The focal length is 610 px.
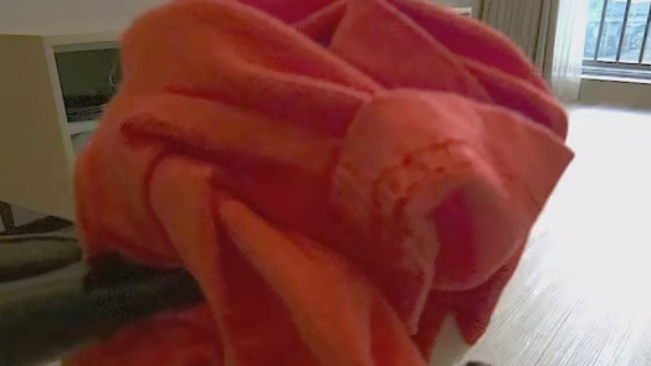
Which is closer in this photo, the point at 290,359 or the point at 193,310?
the point at 290,359

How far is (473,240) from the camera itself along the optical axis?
101mm

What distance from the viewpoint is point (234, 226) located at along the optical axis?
0.314ft

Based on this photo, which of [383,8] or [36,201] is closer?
[383,8]

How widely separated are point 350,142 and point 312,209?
0.039 ft

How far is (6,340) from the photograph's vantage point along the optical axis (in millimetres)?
112

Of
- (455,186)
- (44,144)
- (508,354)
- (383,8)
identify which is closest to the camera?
(455,186)

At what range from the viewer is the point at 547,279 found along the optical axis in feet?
4.381

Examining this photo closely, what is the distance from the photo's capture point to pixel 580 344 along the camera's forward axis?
3.534 ft

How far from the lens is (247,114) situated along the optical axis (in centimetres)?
9.9

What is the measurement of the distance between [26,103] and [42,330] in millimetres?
1265

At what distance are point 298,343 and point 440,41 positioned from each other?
0.060 m

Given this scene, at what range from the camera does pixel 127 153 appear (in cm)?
10.7

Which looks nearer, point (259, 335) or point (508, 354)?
point (259, 335)

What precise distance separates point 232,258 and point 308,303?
1.7 centimetres

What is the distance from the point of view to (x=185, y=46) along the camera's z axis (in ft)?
0.340

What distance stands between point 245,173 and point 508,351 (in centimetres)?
105.2

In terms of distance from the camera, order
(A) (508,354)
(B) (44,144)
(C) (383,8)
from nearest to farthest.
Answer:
1. (C) (383,8)
2. (A) (508,354)
3. (B) (44,144)

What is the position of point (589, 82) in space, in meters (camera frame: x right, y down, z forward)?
(1.417, -0.529, 3.425)

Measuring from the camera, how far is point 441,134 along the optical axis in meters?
0.091

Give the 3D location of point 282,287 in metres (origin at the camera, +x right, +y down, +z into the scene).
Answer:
(-0.006, 0.015, 0.089)

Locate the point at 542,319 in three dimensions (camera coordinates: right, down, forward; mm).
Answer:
(417, 262, 1160)

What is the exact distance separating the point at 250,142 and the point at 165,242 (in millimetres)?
28
